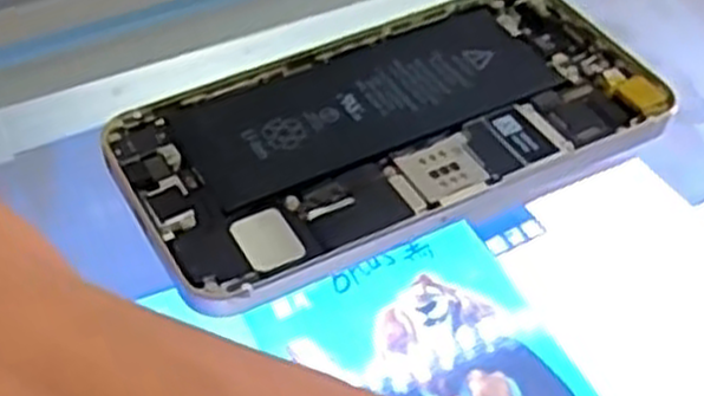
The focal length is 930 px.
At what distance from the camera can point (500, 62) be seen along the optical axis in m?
0.233

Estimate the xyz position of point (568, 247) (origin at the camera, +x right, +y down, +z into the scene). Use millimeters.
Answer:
(88, 21, 397)

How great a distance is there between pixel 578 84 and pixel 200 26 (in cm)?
9.7

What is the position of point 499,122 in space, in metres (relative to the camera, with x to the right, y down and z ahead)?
(0.033, -0.017, 0.217)

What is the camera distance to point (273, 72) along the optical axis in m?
0.223

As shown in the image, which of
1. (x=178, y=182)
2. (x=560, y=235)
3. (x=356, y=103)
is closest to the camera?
(x=178, y=182)

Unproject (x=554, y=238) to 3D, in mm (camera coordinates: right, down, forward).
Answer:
(83, 17, 397)

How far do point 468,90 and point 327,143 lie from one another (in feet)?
0.123

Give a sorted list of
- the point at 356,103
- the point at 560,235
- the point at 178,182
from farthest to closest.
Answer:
the point at 560,235
the point at 356,103
the point at 178,182

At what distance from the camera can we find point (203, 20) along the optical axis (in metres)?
0.246

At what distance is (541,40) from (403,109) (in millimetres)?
47

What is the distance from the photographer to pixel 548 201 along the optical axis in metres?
0.403

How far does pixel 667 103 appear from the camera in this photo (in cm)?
22.3

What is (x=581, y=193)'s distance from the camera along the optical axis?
0.411m

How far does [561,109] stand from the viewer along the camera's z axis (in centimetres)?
22.2

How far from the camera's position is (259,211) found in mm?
194

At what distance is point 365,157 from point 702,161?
34.7 centimetres

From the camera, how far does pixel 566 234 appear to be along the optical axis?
1.313 ft

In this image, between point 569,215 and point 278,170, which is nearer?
point 278,170

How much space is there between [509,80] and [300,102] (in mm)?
51

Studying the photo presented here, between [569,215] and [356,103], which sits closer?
[356,103]

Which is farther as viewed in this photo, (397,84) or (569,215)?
(569,215)
